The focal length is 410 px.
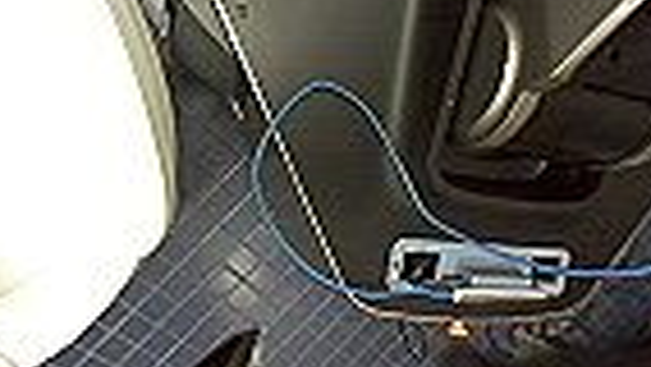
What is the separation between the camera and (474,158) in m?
0.453

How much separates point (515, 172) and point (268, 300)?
0.489 meters

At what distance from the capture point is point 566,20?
0.896ft

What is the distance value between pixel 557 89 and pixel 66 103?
1.038 ft

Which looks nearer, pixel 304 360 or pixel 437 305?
pixel 437 305

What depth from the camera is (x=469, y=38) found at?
13.26 inches

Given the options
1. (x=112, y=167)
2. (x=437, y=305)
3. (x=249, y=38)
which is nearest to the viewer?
(x=112, y=167)

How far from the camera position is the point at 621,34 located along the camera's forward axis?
0.256m

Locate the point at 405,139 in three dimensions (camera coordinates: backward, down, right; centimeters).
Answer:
(-37.6, -4.0, 7.3)

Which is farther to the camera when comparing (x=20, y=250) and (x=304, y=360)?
(x=304, y=360)

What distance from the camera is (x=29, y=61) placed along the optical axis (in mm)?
204

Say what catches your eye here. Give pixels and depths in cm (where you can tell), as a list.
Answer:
- dark blue floor tiles (226, 272): 72.0 cm
- blue cable (259, 162)

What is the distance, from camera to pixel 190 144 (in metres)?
0.647

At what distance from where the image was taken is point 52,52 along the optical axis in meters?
0.195

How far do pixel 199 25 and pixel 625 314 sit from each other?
1.234 meters

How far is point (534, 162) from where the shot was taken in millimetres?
478

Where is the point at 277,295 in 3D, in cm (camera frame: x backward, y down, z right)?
(-75.9, 21.0, -9.0)

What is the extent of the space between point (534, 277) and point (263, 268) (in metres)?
0.448
